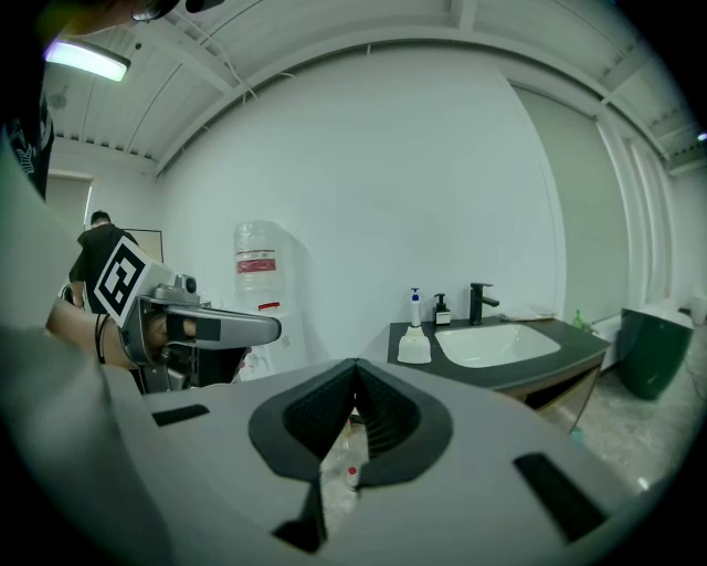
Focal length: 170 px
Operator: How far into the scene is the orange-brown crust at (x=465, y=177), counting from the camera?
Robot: not in this picture
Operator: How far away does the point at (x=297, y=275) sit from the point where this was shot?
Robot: around 921 mm
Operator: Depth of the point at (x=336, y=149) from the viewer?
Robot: around 799 mm
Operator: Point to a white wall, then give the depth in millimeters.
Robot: (x=387, y=199), 768 mm
